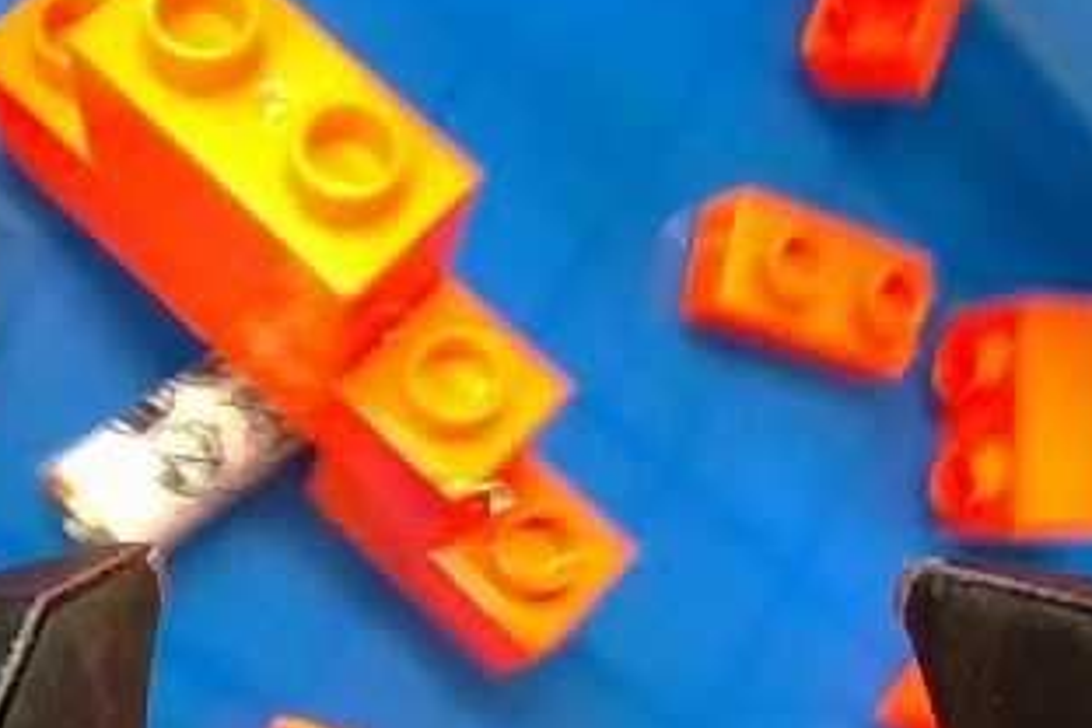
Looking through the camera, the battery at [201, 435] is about 15 cm away.
